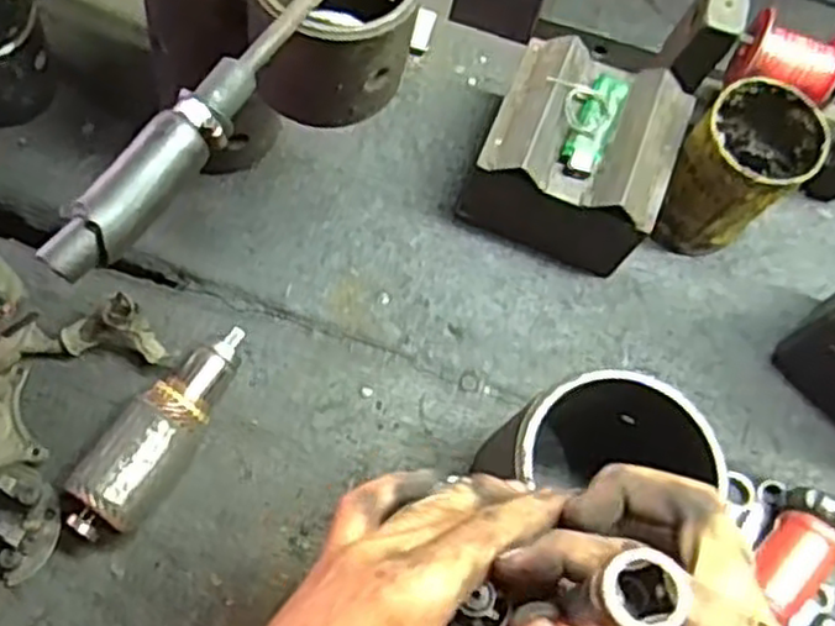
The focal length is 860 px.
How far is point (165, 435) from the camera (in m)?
0.534
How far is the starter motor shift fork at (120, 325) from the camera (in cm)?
57.9
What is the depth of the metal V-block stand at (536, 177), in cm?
60.6
